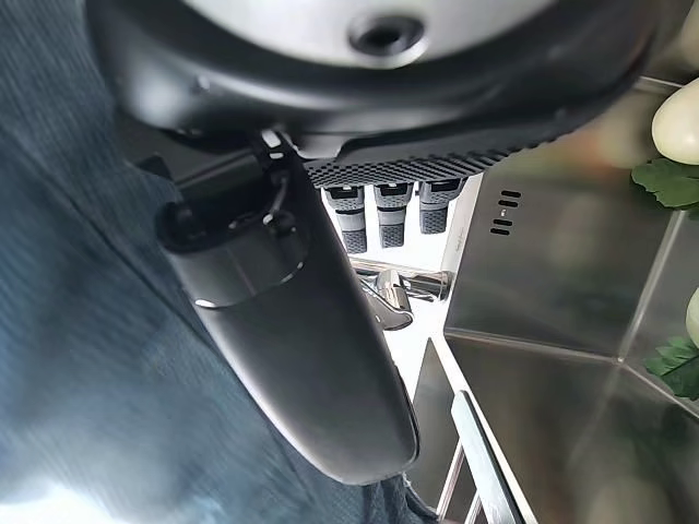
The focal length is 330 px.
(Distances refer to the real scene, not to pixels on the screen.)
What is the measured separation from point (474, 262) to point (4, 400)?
34.4 cm

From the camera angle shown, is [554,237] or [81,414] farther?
[554,237]

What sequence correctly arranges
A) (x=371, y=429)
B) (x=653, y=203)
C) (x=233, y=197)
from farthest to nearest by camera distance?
(x=653, y=203), (x=371, y=429), (x=233, y=197)

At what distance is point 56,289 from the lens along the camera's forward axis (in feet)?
0.276

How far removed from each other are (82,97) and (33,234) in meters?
0.035

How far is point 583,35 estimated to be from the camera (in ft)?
0.141

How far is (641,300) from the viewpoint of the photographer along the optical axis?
32.9 cm

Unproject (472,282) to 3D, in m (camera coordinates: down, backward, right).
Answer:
(0.010, -0.349, 0.132)

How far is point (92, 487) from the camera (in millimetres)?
100

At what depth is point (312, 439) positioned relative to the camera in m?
0.078

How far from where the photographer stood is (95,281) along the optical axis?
0.294ft

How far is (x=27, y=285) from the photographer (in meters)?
0.080

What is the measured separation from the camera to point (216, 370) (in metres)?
0.106

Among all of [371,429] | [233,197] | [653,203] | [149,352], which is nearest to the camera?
[233,197]

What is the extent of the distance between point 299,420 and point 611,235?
0.364 m

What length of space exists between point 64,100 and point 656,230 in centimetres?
42.7

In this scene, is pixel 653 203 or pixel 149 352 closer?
pixel 149 352

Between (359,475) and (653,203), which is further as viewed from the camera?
(653,203)

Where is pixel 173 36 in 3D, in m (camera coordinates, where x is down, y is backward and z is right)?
(-0.031, -0.043, -0.023)

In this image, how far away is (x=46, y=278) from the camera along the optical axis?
8.2 cm

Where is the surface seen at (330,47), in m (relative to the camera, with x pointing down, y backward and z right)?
(-0.029, -0.043, -0.002)

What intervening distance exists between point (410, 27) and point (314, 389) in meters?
0.064

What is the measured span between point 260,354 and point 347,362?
0.71 inches
